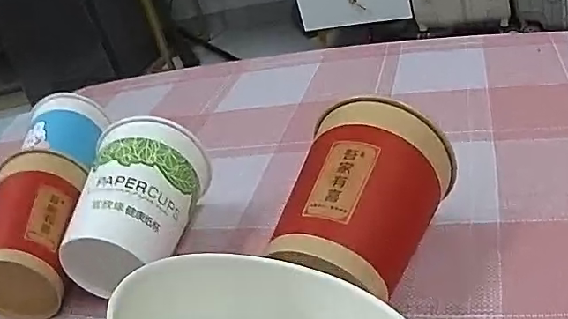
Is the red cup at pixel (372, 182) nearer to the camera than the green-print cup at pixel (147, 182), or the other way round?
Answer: the red cup
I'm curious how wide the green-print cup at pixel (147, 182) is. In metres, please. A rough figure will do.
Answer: 0.06 metres
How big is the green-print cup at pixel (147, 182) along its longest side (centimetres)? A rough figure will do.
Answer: 10 centimetres
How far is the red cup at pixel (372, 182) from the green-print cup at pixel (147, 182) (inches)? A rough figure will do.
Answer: 5 inches
